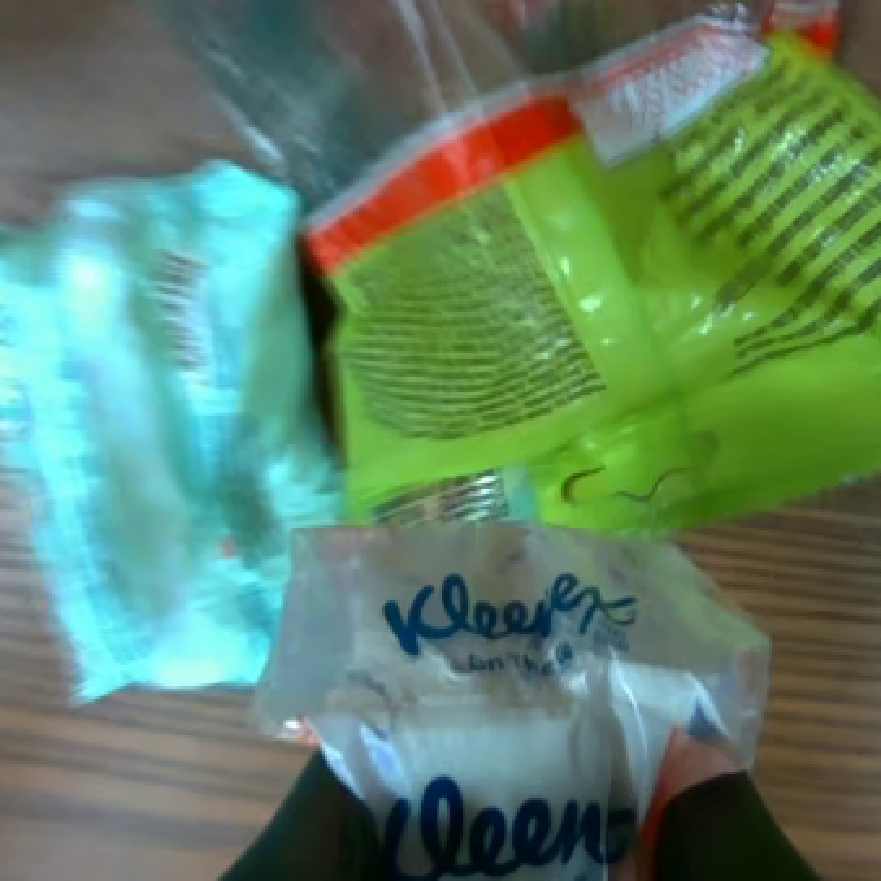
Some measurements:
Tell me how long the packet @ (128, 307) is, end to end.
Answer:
Approximately 11.2 centimeters.
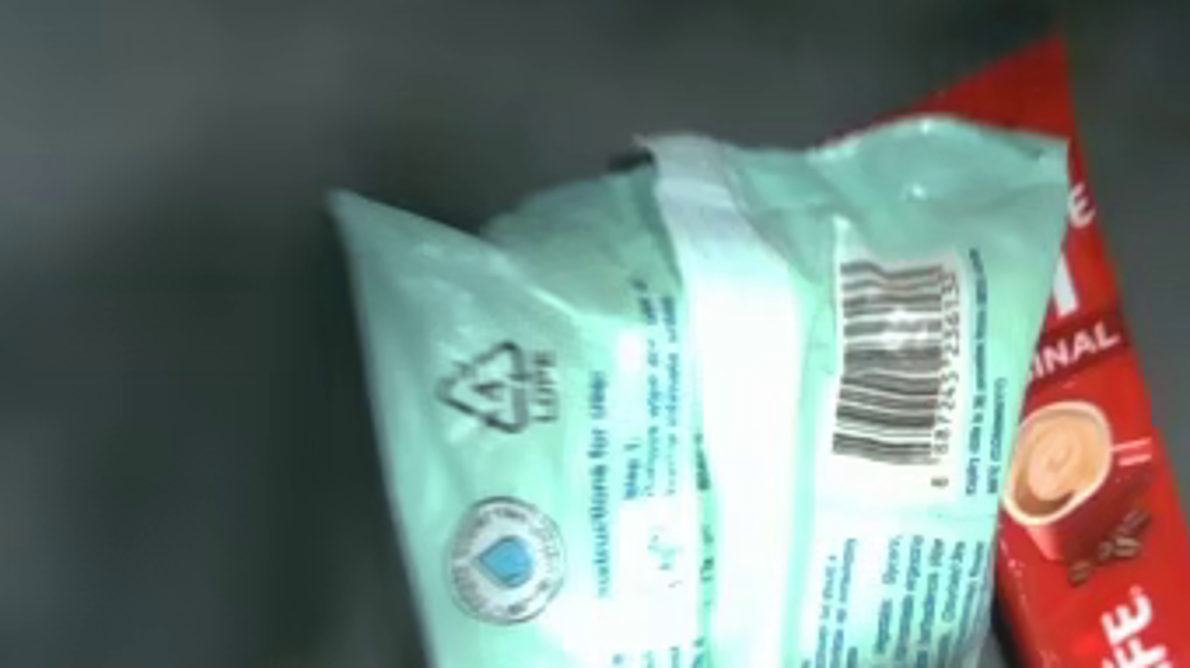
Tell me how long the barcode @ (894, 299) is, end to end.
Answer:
Approximately 2.2 centimeters.
